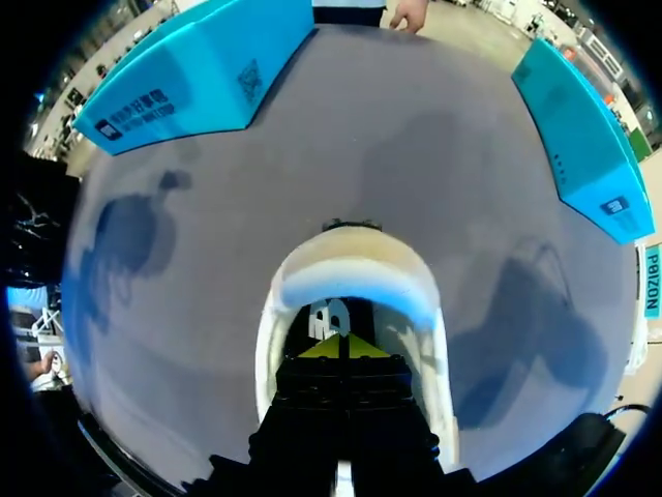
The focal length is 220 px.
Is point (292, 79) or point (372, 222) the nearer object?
point (372, 222)

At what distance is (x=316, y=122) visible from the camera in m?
0.191

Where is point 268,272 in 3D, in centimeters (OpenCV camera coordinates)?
(-6.2, 1.5, 16.7)

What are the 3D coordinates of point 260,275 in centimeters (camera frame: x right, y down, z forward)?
(-6.9, 1.7, 16.7)

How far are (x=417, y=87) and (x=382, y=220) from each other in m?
0.195

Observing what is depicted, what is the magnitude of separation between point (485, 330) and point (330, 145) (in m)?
0.224

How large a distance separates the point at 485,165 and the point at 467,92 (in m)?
0.135

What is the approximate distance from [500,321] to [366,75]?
318 millimetres

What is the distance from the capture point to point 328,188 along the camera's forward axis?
0.179 m

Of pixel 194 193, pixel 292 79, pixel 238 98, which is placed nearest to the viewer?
pixel 238 98

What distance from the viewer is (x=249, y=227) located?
17.3 centimetres

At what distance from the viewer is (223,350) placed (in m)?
0.156

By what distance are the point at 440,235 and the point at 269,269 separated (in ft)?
0.475

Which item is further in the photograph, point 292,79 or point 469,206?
point 292,79

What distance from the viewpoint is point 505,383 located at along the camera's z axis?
0.150m

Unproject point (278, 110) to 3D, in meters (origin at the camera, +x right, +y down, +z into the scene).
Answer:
(-0.074, -0.160, 0.195)

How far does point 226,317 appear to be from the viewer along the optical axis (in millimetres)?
161

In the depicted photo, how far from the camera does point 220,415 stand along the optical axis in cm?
14.5

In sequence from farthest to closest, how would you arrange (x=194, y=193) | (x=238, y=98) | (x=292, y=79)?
(x=292, y=79) → (x=194, y=193) → (x=238, y=98)

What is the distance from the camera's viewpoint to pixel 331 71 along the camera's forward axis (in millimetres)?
208

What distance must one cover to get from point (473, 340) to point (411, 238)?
108 millimetres

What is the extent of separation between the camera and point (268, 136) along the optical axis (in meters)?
0.189
